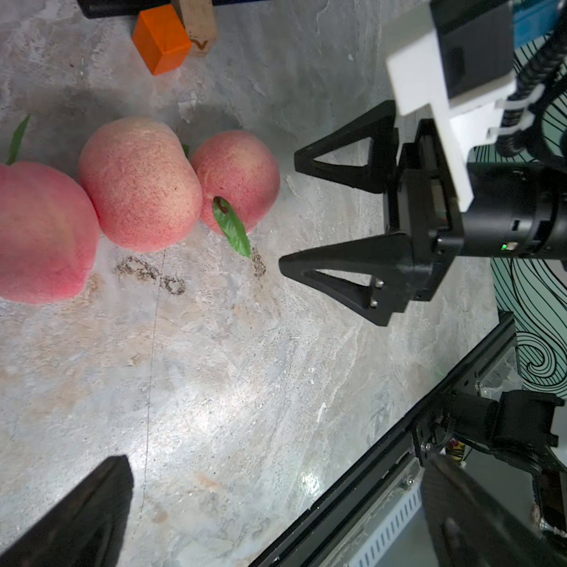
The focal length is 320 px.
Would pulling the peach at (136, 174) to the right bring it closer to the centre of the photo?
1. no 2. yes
2.
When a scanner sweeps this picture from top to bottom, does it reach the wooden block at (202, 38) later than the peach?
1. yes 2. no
2.
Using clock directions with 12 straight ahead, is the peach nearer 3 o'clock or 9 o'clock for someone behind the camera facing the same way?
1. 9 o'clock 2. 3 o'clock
1.
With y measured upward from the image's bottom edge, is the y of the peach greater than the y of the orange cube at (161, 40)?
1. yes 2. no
2.
